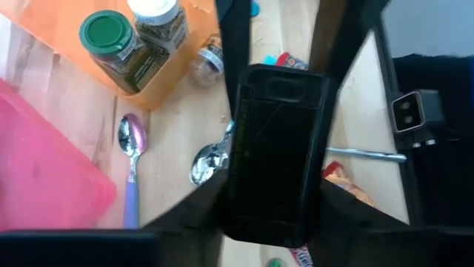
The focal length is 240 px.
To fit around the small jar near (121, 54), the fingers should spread 0.044 meters.
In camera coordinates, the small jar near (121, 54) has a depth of 0.211 meters.
